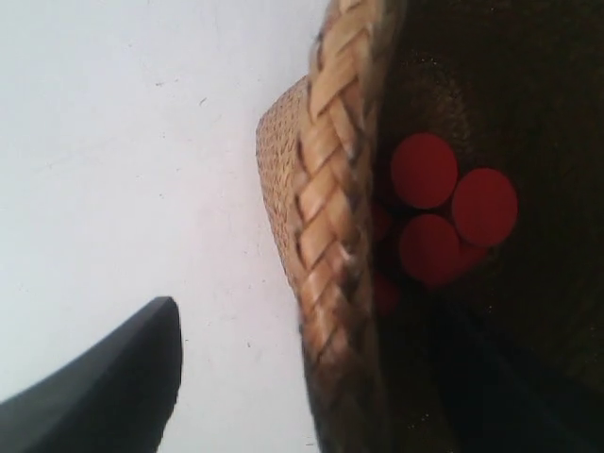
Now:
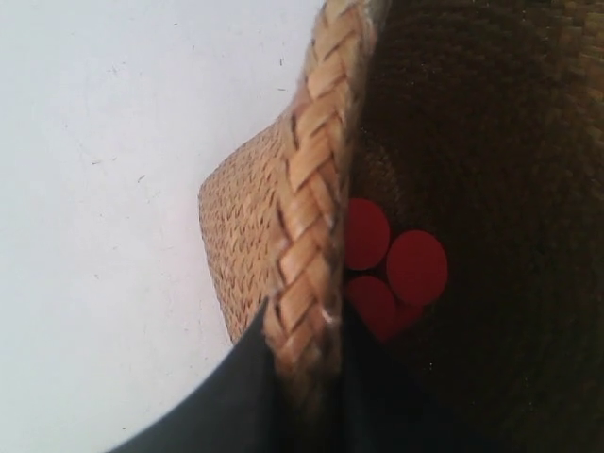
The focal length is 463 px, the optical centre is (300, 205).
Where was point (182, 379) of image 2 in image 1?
[239, 303]
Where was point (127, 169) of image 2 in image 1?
[190, 91]
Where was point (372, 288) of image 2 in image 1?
[435, 226]
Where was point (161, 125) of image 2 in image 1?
[224, 47]
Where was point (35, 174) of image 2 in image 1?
[101, 92]
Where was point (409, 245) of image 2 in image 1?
[478, 185]
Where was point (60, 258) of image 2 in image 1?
[126, 177]
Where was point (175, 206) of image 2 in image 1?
[235, 132]
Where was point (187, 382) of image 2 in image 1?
[244, 306]
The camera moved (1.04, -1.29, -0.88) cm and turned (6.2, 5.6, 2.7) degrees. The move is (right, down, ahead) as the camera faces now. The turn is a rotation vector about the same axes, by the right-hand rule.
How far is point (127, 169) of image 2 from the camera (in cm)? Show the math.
Same point in image 1: (190, 91)
Lens distortion: small
Corrected for the turn = (190, 91) rotated by (-6.2, -5.6, -2.7) degrees = (139, 147)
Parallax in y = 147 - 169 = -22 px
Pixels from centre = 147 - 205 = -58 px
Depth = (focal length × move down - pixels from centre × move ahead) / parallax = (463 × (-1.29) - (-58) × (-0.88)) / (-22) = (-597.27 - 51.04) / (-22) = -648.31 / (-22) = 29.5 cm
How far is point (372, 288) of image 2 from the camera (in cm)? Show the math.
Same point in image 1: (435, 226)
Lens distortion: small
Corrected for the turn = (435, 226) rotated by (-6.2, -5.6, -2.7) degrees = (390, 270)
Parallax in x = 390 - 372 = 18 px
Pixels from centre = 390 - 300 = 90 px
Depth = (focal length × move right - pixels from centre × move ahead) / parallax = (463 × 1.04 - 90 × (-0.88)) / 18 = (481.52 - (-79.2)) / 18 = 560.72 / 18 = 31.2 cm
